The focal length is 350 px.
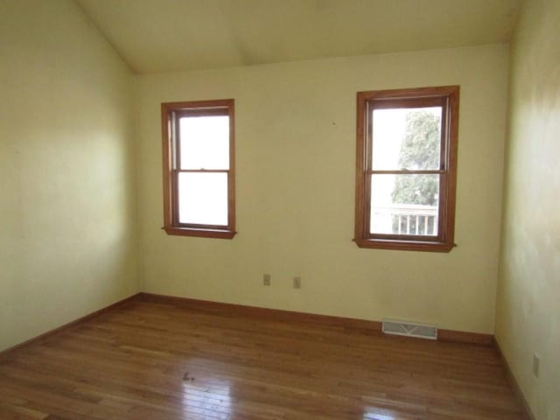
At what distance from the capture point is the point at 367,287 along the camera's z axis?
334cm

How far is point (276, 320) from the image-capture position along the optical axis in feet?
11.8

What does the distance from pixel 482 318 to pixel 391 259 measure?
3.00 feet

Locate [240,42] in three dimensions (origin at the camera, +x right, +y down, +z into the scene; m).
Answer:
(-0.38, -1.59, 3.31)

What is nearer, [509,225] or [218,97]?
[509,225]

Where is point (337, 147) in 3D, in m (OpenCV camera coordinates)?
(0.55, -0.60, 3.32)

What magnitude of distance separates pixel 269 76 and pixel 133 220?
222cm

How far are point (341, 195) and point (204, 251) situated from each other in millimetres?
1629

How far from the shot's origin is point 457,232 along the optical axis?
3080mm

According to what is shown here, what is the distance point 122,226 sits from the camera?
3.86m

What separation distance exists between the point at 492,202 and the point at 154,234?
3.47 metres

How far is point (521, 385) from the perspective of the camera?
2.23m

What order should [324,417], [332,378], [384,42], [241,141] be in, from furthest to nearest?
[241,141] → [384,42] → [332,378] → [324,417]

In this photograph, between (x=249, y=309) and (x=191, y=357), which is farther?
(x=249, y=309)

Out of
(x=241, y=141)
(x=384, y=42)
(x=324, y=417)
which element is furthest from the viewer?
(x=241, y=141)

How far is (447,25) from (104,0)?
298 centimetres

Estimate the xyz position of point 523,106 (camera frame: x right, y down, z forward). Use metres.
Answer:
(1.72, -0.73, 2.45)

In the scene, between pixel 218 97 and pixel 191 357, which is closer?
pixel 191 357

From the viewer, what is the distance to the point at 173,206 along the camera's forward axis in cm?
399

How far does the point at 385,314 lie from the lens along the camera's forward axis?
3301 mm

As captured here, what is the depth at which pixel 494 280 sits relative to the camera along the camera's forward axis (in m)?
3.02

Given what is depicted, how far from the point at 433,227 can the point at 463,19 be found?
1.74 meters

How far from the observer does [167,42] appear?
3441 millimetres
